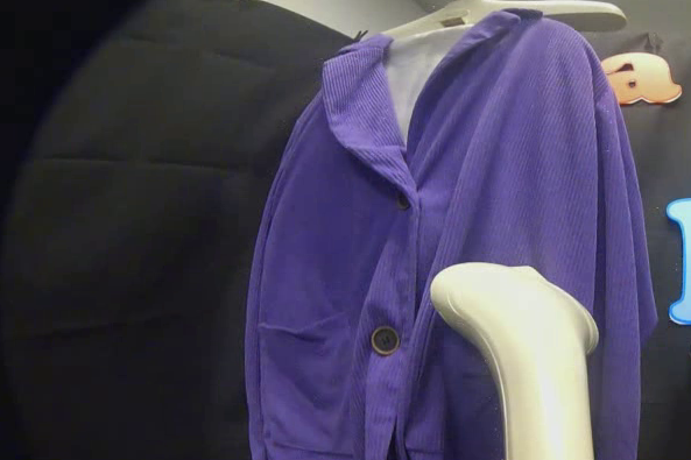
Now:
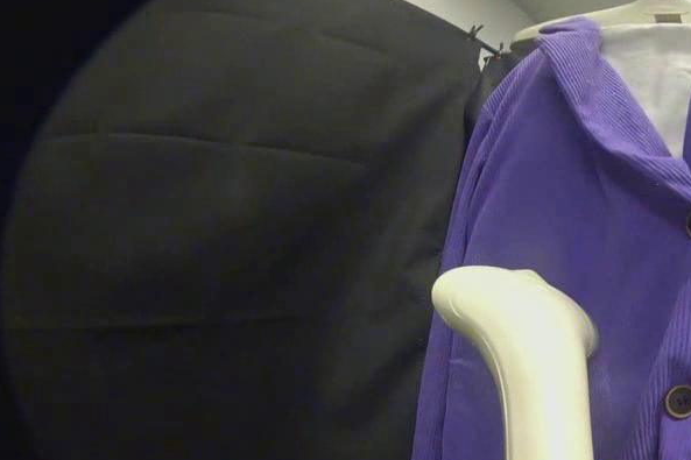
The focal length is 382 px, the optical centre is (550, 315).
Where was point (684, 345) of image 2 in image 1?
[378, 291]
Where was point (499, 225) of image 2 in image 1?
[286, 218]
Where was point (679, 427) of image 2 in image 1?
[379, 358]
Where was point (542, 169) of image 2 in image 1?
[315, 170]
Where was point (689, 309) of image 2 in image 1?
[385, 263]
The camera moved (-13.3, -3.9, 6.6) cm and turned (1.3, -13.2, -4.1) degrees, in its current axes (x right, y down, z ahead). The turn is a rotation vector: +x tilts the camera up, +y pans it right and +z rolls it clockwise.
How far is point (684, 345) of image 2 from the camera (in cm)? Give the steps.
In image 1: (378, 291)
Lens distortion: too large to triangulate
Depth by eye ≈ 20.3 cm
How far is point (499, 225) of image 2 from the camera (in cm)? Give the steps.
In image 1: (286, 218)
Lens distortion: too large to triangulate
Depth by eye ≈ 28.0 cm
